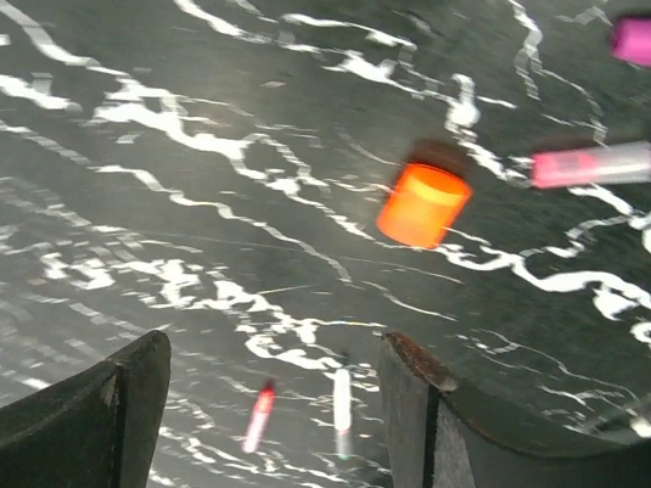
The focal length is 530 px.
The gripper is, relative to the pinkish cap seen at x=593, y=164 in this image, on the left.
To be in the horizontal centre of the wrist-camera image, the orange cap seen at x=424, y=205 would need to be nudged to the left.
